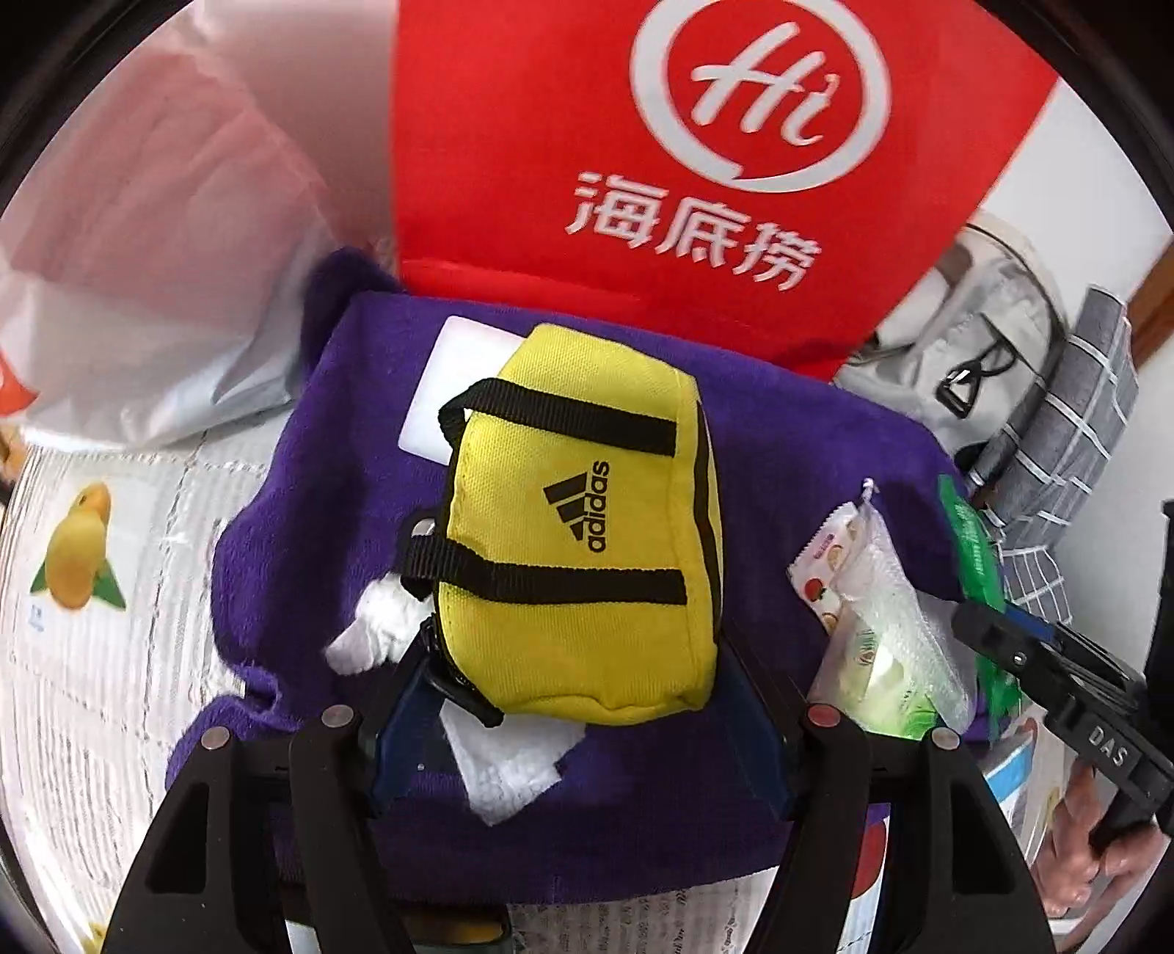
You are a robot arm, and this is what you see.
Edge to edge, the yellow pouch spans 72 mm.
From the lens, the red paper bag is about 114 mm away.
